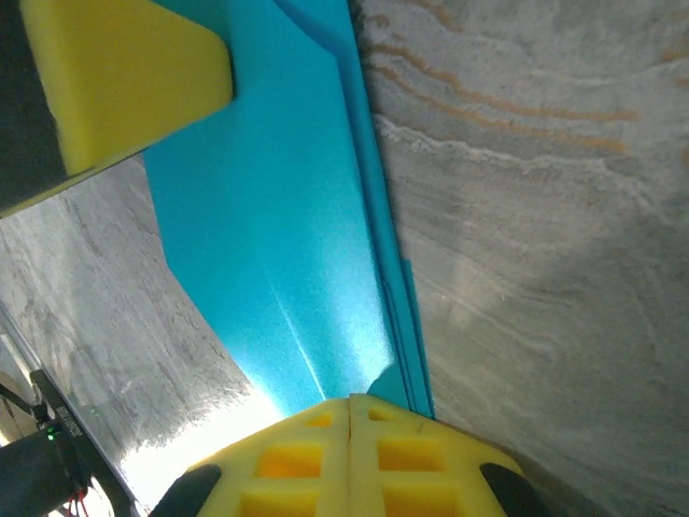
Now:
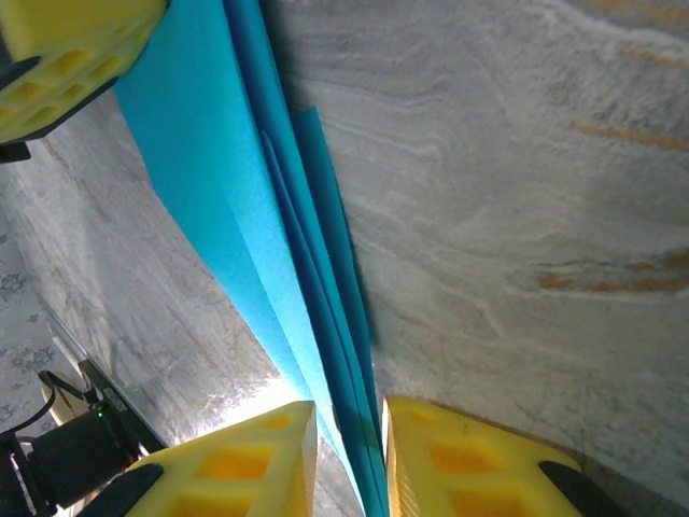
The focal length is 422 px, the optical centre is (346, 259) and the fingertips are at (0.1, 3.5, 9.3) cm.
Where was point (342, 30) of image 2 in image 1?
[457, 193]
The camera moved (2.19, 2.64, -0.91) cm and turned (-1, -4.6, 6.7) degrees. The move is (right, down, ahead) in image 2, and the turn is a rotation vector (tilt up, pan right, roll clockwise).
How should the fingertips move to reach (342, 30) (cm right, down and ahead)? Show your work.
Same point in image 1: (457, 193)
Lens distortion: small
Corrected for the turn = (457, 193) rotated by (1, 4.6, -6.7) degrees = (485, 169)
Shift in x = 485 − 342 = 143 px
Pixels from centre = 485 − 346 = 139 px
Depth = (focal length × move right − pixels from centre × move ahead) / shift = (422 × 2.19 − 139 × (-0.91)) / 143 = (924.18 − (-126.49)) / 143 = 1050.67 / 143 = 7.3 cm
Right of the camera = (x − centre x) × depth / focal length = (342 − 346) × 7.3 / 422 = -0.1 cm
Down from the camera = (y − centre y) × depth / focal length = (30 − 259) × 7.3 / 422 = -4.0 cm
From the fingertips = (right, down, depth) − fingertips = (-0.1, -4.0, 7.3) − (0.1, 3.5, 9.3) = (-0.2, -7.5, -2.0) cm
Would closing now pinch that exact spot? no
